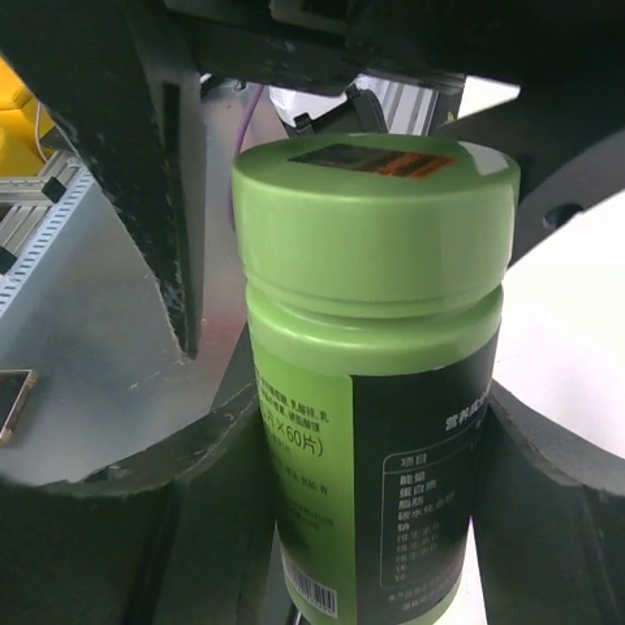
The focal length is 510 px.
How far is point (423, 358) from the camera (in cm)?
8.4
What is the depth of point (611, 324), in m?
0.414
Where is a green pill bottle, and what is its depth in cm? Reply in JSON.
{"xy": [376, 235], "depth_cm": 7.3}
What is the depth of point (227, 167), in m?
0.647
